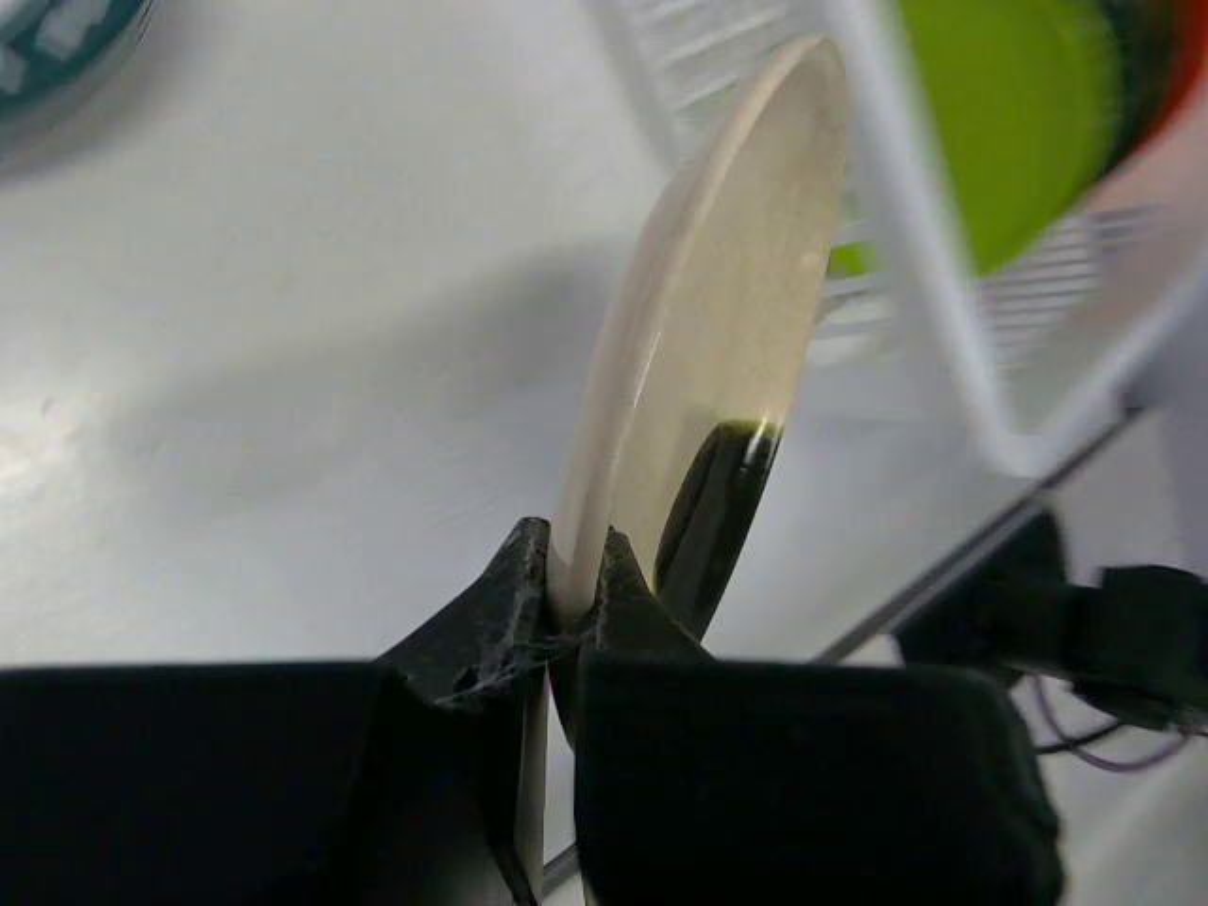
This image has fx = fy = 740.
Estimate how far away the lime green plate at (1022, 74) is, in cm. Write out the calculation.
Actual size ≈ 7.3 cm
Edges: (941, 137), (1120, 85)
Size in the image = √((1120 - 941)² + (137 - 85)²) = 186 px
Distance from the camera = focal length × actual size / size in the image = 740 × 7.3 / 186 = 29.0 cm
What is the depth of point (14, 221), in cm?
23.6
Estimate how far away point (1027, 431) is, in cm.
29.2
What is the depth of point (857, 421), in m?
0.456
